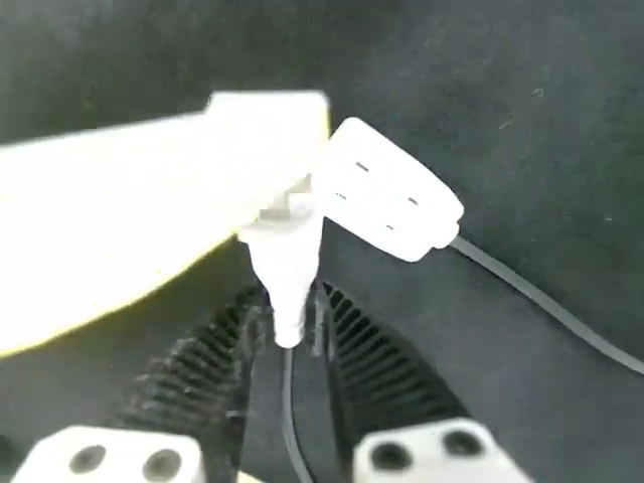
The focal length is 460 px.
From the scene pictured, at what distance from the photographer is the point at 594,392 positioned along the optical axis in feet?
0.66

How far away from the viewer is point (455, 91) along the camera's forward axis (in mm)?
152

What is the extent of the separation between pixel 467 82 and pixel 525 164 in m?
0.04

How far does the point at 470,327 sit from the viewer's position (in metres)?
0.19

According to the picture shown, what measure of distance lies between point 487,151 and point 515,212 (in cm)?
2.7

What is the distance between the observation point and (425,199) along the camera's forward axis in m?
0.15

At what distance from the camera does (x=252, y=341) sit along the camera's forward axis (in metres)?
0.11

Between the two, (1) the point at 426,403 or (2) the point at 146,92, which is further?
(2) the point at 146,92

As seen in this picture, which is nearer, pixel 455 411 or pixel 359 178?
pixel 455 411

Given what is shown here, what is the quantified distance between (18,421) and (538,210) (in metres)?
0.24

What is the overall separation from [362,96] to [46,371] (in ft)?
0.58

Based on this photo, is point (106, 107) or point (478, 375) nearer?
point (106, 107)

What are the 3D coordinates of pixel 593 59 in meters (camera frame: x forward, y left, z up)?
(0.146, -0.089, 0.056)

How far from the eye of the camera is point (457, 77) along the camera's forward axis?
15.0cm

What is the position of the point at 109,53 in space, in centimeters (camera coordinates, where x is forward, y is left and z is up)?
(15.0, 6.8, 5.9)

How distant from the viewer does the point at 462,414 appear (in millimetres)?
83

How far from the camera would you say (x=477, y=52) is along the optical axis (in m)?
0.15

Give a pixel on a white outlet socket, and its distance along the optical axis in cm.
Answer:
(392, 196), 14.8 cm

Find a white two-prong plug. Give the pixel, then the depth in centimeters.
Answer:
(284, 264), 12.1 centimeters
